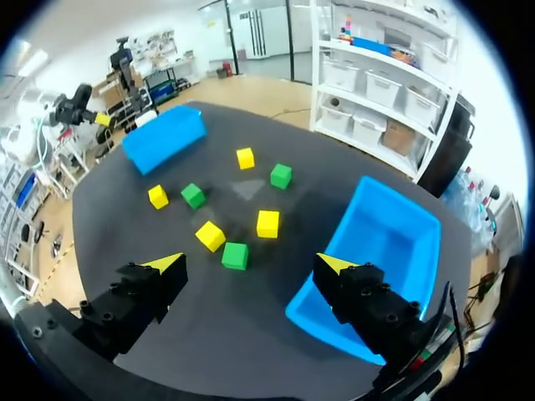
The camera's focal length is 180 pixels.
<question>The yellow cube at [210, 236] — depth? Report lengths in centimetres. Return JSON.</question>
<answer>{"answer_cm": 24.8}</answer>
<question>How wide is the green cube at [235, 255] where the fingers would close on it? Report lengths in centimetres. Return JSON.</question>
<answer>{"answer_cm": 3.4}</answer>
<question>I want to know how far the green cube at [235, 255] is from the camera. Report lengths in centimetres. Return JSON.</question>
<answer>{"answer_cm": 22.5}</answer>
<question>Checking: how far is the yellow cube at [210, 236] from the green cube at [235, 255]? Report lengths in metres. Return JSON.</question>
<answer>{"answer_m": 0.050}</answer>
